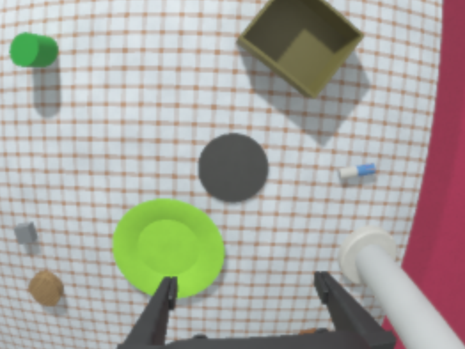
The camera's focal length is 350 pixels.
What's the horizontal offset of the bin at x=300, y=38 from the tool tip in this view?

9 centimeters to the right.

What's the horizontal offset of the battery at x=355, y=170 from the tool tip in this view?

16 centimeters to the right.

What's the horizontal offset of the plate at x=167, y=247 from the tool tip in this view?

8 centimeters to the left.

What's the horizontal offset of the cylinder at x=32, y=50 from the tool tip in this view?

22 centimeters to the left.

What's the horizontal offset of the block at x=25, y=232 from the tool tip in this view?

29 centimeters to the left.

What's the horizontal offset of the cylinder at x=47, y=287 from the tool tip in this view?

28 centimeters to the left.

